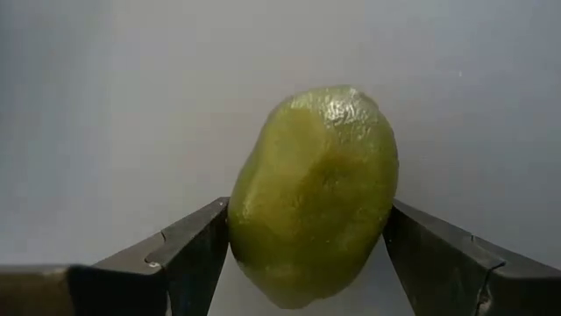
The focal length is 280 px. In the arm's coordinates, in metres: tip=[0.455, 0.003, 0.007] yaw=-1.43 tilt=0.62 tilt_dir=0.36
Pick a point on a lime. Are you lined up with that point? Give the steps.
Lime: pixel (316, 193)
Going straight down, the gripper lands at: (309, 210)
Offset right in the picture ≈ 0.005 m
Offset up in the picture ≈ 0.001 m
Picture right, in the arm's axes = (cos(yaw), sin(yaw)) = (cos(-1.43), sin(-1.43)) = (0.140, -0.990)
Picture up, in the arm's axes = (-sin(yaw), cos(yaw)) = (0.990, 0.140)
Move = offset right · picture right + offset up · picture up = 0.005 · (0.140, -0.990) + 0.001 · (0.990, 0.140) = (0.002, -0.005) m
New position = tip + move = (0.455, 0.003) + (0.002, -0.005) = (0.457, -0.002) m
Length of the move = √(0.002² + (-0.005)²) = 0.005 m
Lined up (within 0.02 m)? 0.005 < 0.02, so yes
